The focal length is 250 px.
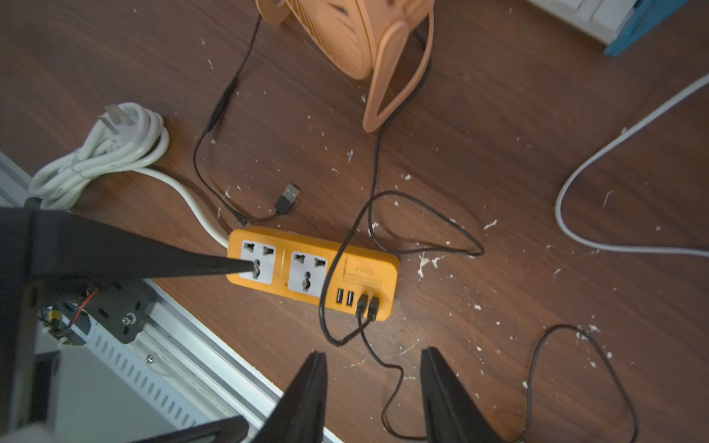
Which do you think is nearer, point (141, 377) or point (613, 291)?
point (613, 291)

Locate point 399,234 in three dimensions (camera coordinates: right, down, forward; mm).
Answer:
(37, 11, 234)

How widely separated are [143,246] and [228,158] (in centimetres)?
18.5

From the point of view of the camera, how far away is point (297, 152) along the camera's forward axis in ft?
0.82

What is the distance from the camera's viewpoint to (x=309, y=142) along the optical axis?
246 mm

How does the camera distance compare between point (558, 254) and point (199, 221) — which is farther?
point (199, 221)

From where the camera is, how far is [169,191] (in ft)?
0.92

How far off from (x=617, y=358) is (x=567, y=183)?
0.14 meters

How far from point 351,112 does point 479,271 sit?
0.18 meters

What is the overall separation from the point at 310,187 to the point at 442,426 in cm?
21.1

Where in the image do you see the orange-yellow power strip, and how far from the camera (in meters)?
(310, 271), 0.221 meters

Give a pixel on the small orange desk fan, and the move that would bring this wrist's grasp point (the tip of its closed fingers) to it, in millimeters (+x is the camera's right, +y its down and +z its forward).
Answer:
[357, 35], offset (-3, -147, 42)

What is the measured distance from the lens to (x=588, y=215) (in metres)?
0.20

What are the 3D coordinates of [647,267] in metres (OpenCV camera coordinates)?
(0.231, 0.033, 0.200)

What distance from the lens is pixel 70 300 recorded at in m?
0.29

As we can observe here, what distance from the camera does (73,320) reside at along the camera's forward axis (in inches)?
11.51

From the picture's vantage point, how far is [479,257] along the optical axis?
0.22 meters

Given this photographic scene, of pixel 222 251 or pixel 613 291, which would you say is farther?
pixel 222 251

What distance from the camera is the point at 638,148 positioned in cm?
19.5
